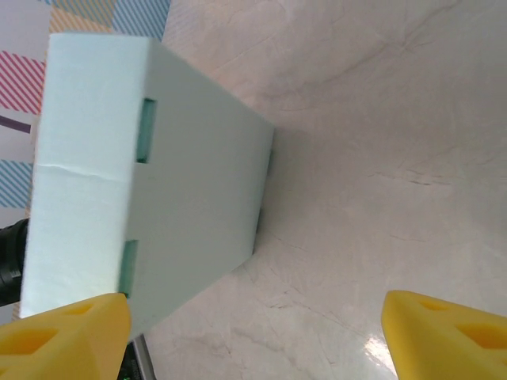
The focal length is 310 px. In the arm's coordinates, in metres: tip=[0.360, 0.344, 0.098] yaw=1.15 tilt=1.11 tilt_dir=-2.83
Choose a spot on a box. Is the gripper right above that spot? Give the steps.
Box: at (190, 206)
Spot straight below the gripper: (404, 296)
Error right in the picture ≈ -0.052 m
Error up in the picture ≈ 0.041 m
Picture right, in the arm's axes = (cos(yaw), sin(yaw)) = (cos(1.15), sin(1.15)) = (0.408, 0.913)
Picture up, in the arm's axes = (-sin(yaw), cos(yaw)) = (-0.913, 0.408)
Move = error right · picture right + error up · picture up = -0.052 · (0.408, 0.913) + 0.041 · (-0.913, 0.408) = (-0.059, -0.031) m
Target = tip + move = (0.360, 0.344) + (-0.059, -0.031) = (0.301, 0.313) m
Length of the move = √((-0.059)² + (-0.031)²) = 0.067 m
Lined up (within 0.02 m)? 0.067 ≥ 0.02, so no
